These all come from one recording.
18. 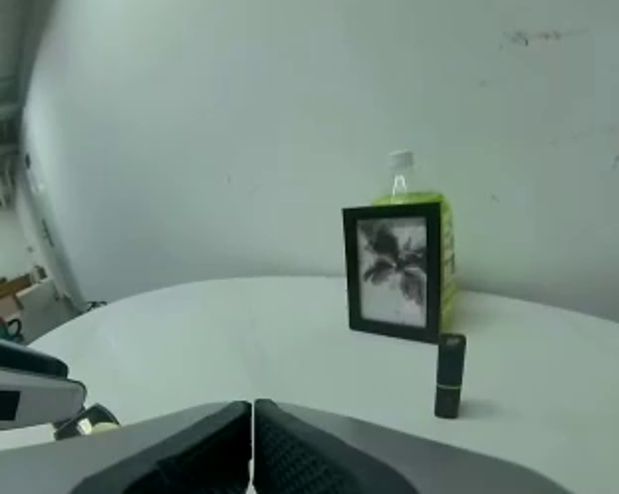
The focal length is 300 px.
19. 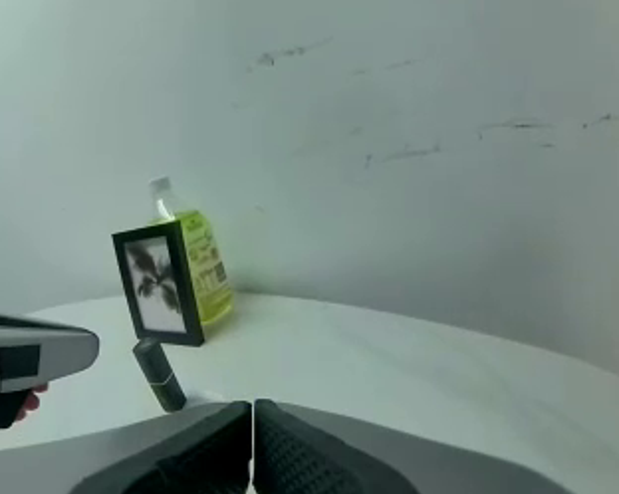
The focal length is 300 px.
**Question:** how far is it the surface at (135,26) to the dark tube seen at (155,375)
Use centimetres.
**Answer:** Around 50.3cm

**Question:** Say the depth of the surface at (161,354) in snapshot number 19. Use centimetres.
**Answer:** Around 22.8cm

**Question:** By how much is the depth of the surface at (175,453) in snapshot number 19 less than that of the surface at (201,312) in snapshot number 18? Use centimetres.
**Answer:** 44.6cm

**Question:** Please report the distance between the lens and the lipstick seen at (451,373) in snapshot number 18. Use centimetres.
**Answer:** Around 21.7cm

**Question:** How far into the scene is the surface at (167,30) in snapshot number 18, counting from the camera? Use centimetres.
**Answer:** Around 60.5cm

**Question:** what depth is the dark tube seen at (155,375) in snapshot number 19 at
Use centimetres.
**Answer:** Around 22.1cm

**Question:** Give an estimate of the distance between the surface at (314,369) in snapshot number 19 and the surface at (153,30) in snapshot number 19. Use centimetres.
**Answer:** Around 51.2cm

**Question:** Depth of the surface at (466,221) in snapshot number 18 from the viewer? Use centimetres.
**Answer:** Around 40.8cm

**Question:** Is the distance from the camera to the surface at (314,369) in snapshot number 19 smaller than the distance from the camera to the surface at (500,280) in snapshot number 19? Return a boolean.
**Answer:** True

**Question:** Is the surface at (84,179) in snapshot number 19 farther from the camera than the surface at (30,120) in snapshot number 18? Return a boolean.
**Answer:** False

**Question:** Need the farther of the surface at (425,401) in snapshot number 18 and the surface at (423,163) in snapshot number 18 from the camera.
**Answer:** The surface at (423,163) in snapshot number 18

